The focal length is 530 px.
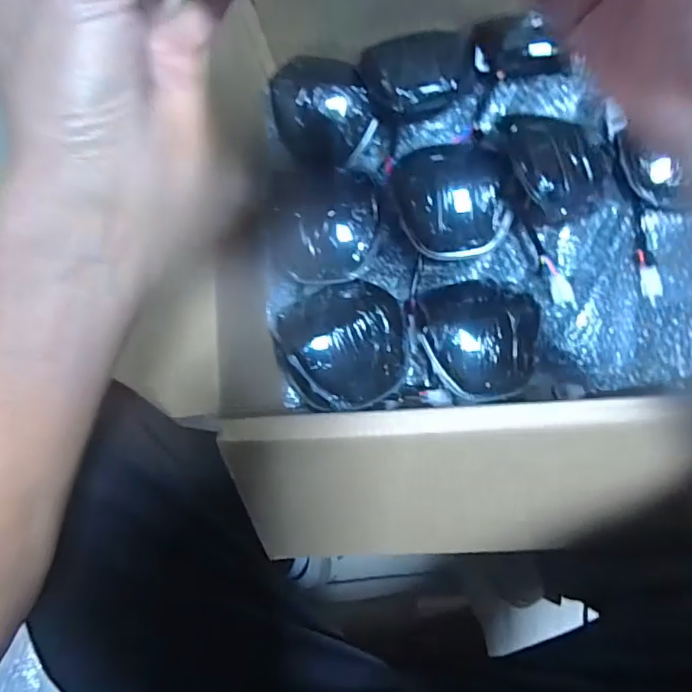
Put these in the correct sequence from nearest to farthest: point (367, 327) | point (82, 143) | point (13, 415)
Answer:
1. point (82, 143)
2. point (13, 415)
3. point (367, 327)

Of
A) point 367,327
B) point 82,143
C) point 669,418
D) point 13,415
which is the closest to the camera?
point 82,143

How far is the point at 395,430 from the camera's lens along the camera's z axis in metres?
0.37

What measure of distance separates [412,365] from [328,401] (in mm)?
105

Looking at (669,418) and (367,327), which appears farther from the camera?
(367,327)

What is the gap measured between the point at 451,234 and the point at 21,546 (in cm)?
43.6

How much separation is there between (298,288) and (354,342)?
102mm

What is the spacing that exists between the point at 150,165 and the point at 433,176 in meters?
0.37

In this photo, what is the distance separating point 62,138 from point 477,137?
0.51 m

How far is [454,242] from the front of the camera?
0.53m

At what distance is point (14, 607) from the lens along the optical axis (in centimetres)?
23.9

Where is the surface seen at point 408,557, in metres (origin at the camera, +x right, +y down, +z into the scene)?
(0.084, 0.285, 0.710)

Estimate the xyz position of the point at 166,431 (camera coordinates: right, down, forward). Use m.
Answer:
(-0.116, 0.056, 0.342)

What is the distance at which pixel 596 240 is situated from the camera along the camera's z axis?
549 mm

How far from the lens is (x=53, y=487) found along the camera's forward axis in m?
0.23

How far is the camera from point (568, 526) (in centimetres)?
48.7

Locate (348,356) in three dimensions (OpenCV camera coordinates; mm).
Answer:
(3, 10, 505)

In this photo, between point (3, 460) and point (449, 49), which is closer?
point (3, 460)

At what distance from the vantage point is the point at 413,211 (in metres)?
0.53

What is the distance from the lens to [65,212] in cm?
18.2

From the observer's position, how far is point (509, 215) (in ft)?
1.75

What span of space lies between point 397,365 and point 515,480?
0.16m
